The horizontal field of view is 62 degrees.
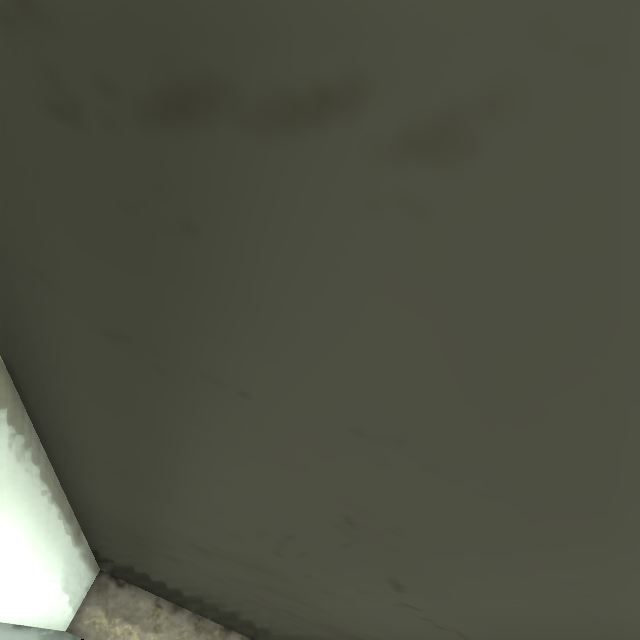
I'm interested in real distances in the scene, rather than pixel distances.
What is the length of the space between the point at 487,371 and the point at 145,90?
0.09 metres

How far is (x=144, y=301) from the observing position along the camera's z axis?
15.2cm

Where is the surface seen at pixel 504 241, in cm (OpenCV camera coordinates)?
(3.2, -1.4, 9.2)

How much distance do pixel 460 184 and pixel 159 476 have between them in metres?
0.26

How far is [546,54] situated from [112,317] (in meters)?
0.14

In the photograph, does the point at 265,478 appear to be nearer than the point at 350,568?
Yes

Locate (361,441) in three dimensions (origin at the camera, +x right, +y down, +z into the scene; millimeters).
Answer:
(14, 40, 173)

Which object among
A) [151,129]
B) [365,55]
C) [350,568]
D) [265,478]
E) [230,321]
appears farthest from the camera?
[350,568]

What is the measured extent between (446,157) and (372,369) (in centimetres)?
6.7

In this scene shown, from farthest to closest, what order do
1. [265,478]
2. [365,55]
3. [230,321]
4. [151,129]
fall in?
1. [265,478]
2. [230,321]
3. [151,129]
4. [365,55]

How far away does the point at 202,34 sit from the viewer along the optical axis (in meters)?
0.08

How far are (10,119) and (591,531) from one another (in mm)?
193

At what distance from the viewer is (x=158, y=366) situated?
0.18 meters

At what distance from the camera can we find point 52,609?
0.66 metres

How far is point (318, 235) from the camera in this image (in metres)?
0.11

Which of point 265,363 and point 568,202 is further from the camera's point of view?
point 265,363

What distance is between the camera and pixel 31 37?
9.4 centimetres

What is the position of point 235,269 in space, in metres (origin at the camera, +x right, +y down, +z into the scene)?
(-0.020, -0.012, 0.125)

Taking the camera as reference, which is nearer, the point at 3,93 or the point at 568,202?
the point at 568,202

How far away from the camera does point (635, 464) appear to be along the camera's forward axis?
0.13m

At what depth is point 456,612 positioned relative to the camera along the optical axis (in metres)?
0.30

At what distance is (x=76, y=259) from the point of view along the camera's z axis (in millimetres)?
147

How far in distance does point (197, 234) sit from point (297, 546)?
9.60 inches
